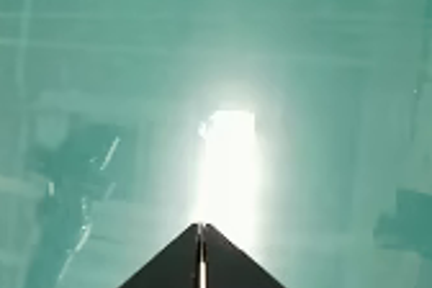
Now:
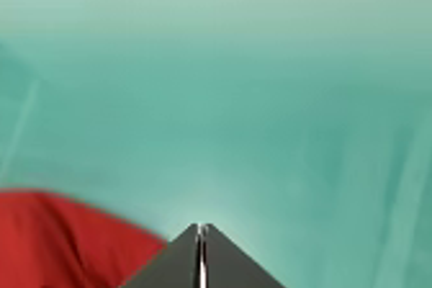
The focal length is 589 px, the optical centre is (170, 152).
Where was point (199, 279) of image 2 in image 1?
on the gripper
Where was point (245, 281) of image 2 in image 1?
on the gripper
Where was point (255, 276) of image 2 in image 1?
on the gripper
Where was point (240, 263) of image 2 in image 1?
on the gripper
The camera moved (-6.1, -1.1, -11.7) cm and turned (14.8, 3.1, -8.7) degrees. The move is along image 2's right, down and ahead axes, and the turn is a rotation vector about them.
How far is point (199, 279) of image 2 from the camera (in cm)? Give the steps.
In image 1: it moves with the camera, so can't triangulate
Depth by eye: about 13.1 cm
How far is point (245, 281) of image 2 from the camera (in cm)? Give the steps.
In image 1: it moves with the camera, so can't triangulate
Depth by eye: about 12.8 cm
